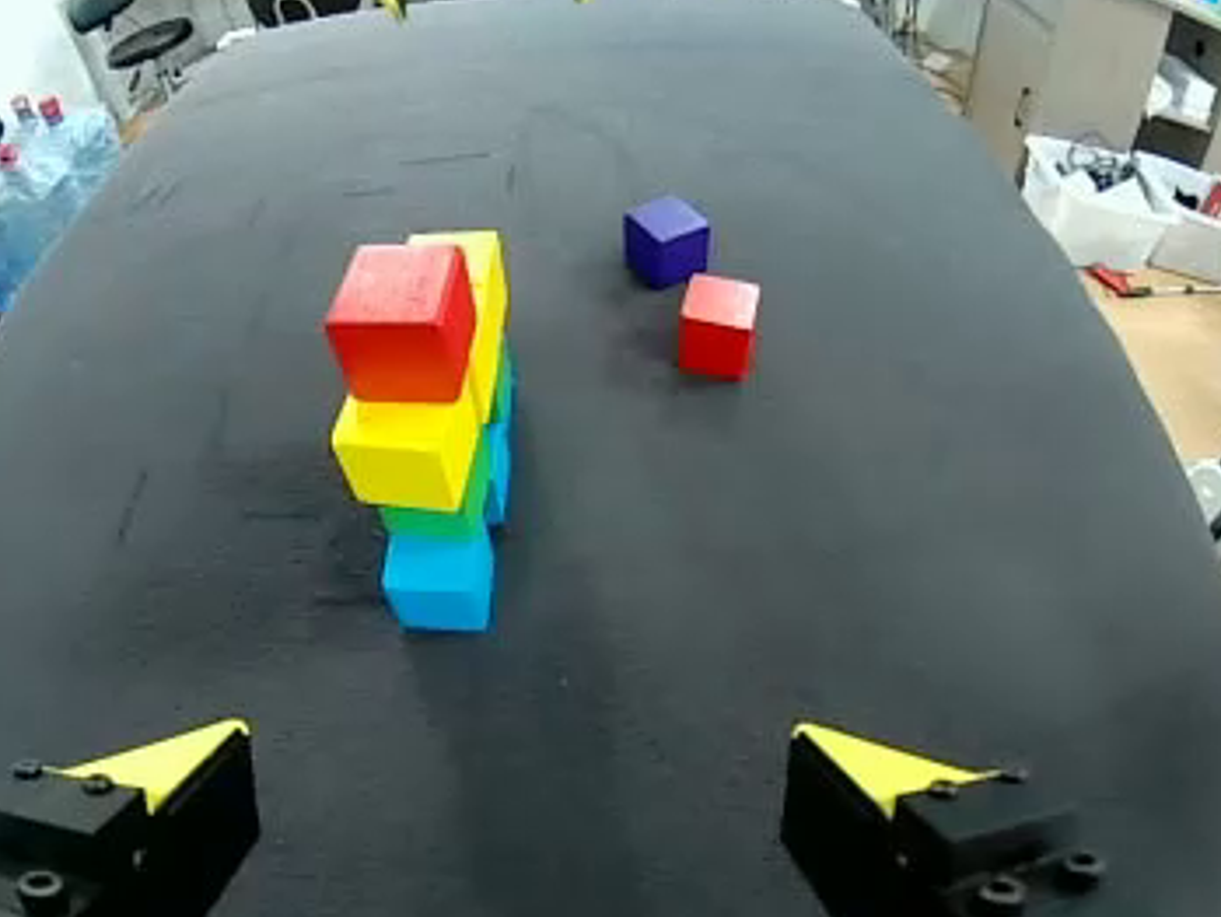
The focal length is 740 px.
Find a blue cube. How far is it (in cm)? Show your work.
Pixel: (432, 575)
Opposite edges: (383, 582), (491, 582)
Apparent span = 491 − 383 = 108 px
Physical span ≈ 3.5 cm
Depth = focal length × physical span ÷ apparent span = 740 × 3.5 ÷ 108 = 24.0 cm
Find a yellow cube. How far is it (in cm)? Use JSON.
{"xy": [407, 453], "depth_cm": 18.8}
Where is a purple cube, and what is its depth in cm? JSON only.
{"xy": [666, 239], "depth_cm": 32.3}
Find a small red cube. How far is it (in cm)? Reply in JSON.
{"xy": [718, 302], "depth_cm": 29.3}
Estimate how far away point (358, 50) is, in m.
0.596
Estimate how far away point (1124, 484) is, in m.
0.250
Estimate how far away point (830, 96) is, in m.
0.469
